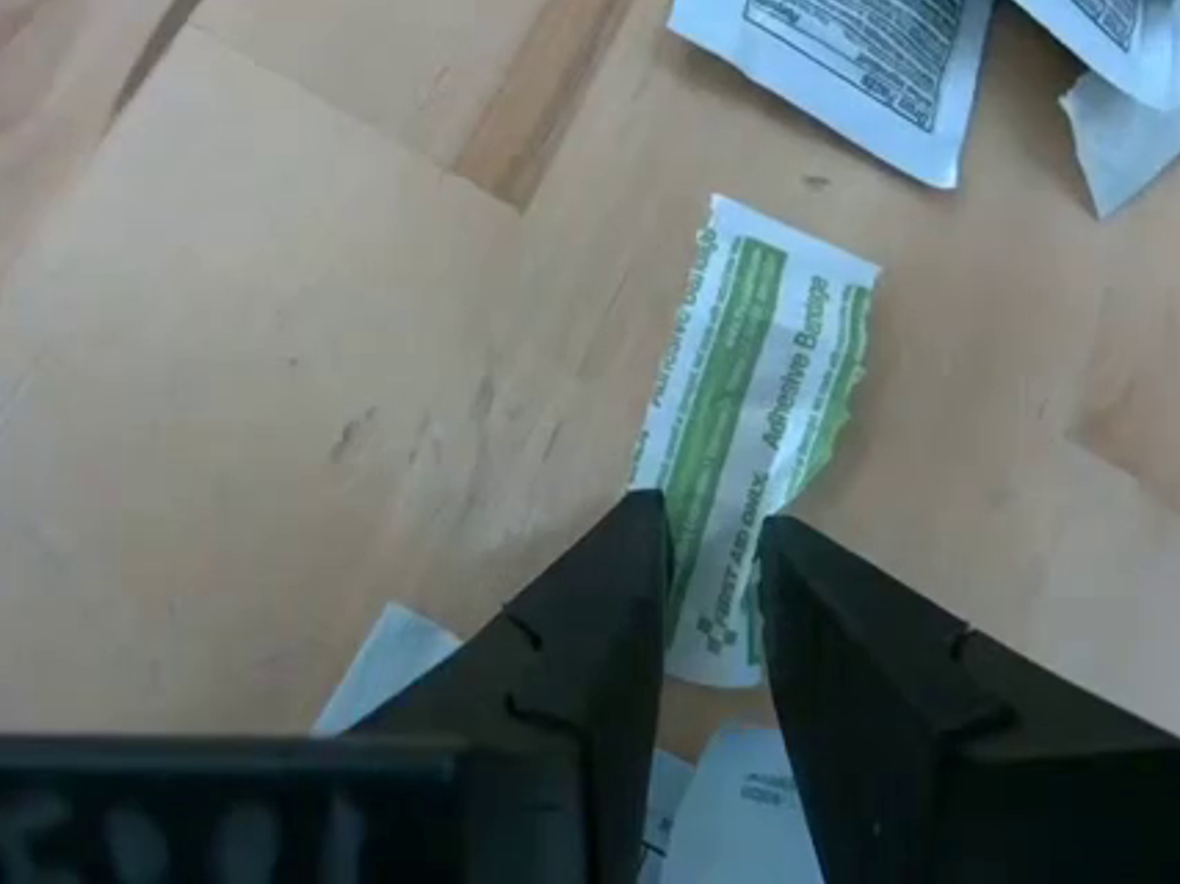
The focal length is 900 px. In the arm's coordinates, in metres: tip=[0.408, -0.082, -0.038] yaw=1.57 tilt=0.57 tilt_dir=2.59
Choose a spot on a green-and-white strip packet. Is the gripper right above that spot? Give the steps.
Green-and-white strip packet: at (772, 371)
Going straight down, the gripper lands at: (698, 550)
Offset right in the picture ~ 0.009 m
Offset up in the picture ~ 0.022 m
Picture right, in the arm's axes = (cos(yaw), sin(yaw)) = (cos(1.57), sin(1.57)) = (0.001, 1.000)
Picture up, in the arm's axes = (-sin(yaw), cos(yaw)) = (-1.000, 0.001)
Move = offset right * picture right + offset up * picture up = 0.009 * (0.001, 1.000) + 0.022 * (-1.000, 0.001) = (-0.022, 0.009) m
New position = tip + move = (0.408, -0.082) + (-0.022, 0.009) = (0.386, -0.073) m
Distance to move = sqrt((-0.022)**2 + 0.009**2) = 0.024 m
Lined up (within 0.02 m)? 0.024 >= 0.02, so no
